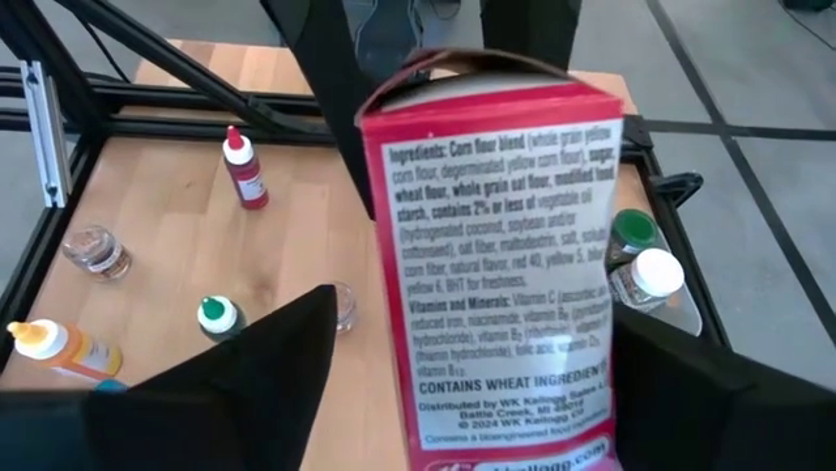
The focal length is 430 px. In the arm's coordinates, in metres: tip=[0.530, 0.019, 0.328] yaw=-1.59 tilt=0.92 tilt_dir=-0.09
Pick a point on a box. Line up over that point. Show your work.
Box: pixel (491, 139)
Spot straight below the gripper: (457, 304)
Gap right in the picture: about -0.006 m (as if seen from straight overhead; perspective puts the point's pixel right of the landing spot)
Gap up in the picture: about 0.002 m
Picture right, in the arm's axes = (cos(yaw), sin(yaw)) = (cos(-1.59), sin(-1.59)) = (-0.019, -1.000)
Picture up, in the arm's axes = (-sin(yaw), cos(yaw)) = (1.000, -0.019)
Move = gap right * picture right + gap up * picture up = -0.006 * (-0.019, -1.000) + 0.002 * (1.000, -0.019) = (0.002, 0.006) m
New position = tip + move = (0.530, 0.019) + (0.002, 0.006) = (0.532, 0.025) m
Distance to move = sqrt(0.002^2 + 0.006^2) = 0.006 m
Lined up to begin with (within 0.02 m)? 0.006 < 0.02, so yes
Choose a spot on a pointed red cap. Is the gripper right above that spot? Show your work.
Pointed red cap: pixel (233, 136)
Spot straight below the gripper: (457, 304)
Gap right in the picture: about -0.173 m
Gap up in the picture: about 0.257 m
Picture right, in the arm's axes = (cos(yaw), sin(yaw)) = (cos(-1.59), sin(-1.59)) = (-0.019, -1.000)
Picture up, in the arm's axes = (-sin(yaw), cos(yaw)) = (1.000, -0.019)
Move = gap right * picture right + gap up * picture up = -0.173 * (-0.019, -1.000) + 0.257 * (1.000, -0.019) = (0.260, 0.168) m
New position = tip + move = (0.530, 0.019) + (0.260, 0.168) = (0.790, 0.187) m
Distance to move = sqrt(0.260^2 + 0.168^2) = 0.310 m
Lined up (within 0.02 m)? 0.310 >= 0.02, so no
